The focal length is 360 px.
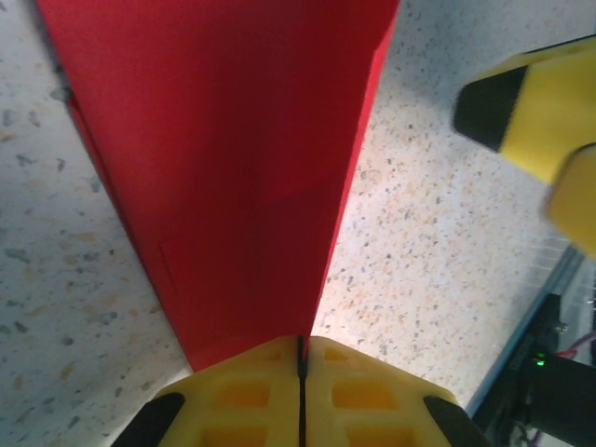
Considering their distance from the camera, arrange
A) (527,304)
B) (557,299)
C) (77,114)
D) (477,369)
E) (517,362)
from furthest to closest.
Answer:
1. (557,299)
2. (527,304)
3. (517,362)
4. (477,369)
5. (77,114)

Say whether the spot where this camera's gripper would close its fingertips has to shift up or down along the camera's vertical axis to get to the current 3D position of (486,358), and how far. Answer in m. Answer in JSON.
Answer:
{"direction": "down", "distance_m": 0.063}

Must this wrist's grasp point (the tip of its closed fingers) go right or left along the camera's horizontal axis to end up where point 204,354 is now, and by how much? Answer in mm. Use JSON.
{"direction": "left", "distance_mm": 26}

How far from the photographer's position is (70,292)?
0.077 m

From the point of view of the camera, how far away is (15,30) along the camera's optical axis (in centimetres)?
6.6

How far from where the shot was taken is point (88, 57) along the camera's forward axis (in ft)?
0.235

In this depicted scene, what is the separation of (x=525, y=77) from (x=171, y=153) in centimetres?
11.0

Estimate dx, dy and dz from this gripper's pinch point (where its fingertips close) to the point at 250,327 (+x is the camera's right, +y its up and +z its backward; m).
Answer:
(-0.015, 0.005, -0.008)

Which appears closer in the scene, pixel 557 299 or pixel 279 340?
pixel 279 340

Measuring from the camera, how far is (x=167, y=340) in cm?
9.3

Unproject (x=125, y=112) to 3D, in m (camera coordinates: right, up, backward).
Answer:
(-0.037, 0.024, -0.077)

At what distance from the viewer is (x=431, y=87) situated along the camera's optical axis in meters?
0.165

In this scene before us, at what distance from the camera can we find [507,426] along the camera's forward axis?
280 mm

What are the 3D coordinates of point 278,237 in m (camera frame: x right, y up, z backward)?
(-0.005, -0.004, -0.097)

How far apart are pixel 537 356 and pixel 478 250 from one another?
14.9 cm

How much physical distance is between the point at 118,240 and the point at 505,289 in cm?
27.5

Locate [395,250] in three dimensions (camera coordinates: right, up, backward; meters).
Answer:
(0.043, -0.012, -0.160)

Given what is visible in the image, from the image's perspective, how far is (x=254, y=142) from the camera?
0.094m

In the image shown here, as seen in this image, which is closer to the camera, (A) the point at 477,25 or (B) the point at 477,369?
(A) the point at 477,25

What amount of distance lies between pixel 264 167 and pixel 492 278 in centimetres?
21.4

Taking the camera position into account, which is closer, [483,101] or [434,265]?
[483,101]

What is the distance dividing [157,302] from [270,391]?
1.57 inches

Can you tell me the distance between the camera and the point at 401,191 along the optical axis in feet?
0.518

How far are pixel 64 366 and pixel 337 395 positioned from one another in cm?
5.9

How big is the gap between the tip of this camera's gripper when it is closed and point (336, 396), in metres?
0.026

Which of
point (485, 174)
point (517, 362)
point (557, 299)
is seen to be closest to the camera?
point (485, 174)

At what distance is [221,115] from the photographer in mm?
90
